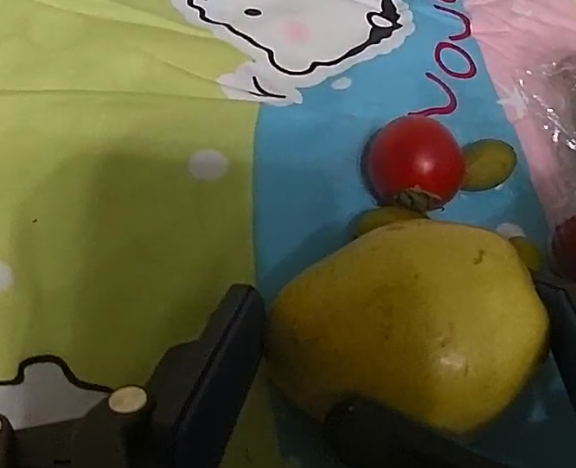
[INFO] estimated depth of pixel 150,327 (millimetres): 129
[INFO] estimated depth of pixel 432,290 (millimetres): 101
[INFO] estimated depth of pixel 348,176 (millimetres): 170
